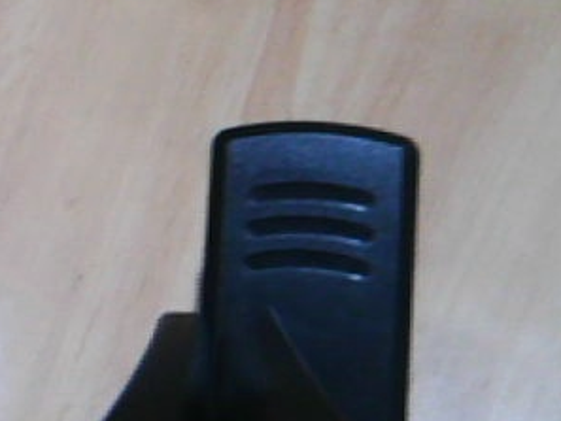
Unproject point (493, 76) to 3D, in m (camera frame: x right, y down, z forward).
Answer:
(0.058, -0.037, 0.259)

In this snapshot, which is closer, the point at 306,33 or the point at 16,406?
the point at 16,406

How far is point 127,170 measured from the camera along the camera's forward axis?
0.828ft

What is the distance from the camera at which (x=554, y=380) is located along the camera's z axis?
22.7 cm

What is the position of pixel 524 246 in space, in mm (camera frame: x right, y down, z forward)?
(60, 9, 240)

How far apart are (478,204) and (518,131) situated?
24 mm

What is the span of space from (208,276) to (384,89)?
0.463ft

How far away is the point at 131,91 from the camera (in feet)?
0.862

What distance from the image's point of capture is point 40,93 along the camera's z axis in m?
0.264

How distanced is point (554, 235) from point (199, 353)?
0.517 ft

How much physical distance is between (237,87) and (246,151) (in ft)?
0.421

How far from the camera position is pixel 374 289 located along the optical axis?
0.433 ft

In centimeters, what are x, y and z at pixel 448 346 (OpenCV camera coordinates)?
(4.0, 3.2, 23.1)

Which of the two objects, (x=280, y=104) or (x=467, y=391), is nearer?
(x=467, y=391)

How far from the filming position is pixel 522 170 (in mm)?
248

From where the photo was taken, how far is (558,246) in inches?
9.41

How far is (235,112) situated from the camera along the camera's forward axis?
0.846 feet

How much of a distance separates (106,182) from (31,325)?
4.3 centimetres

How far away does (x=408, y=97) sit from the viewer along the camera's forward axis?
0.845 ft

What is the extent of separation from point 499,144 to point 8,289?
0.134 metres
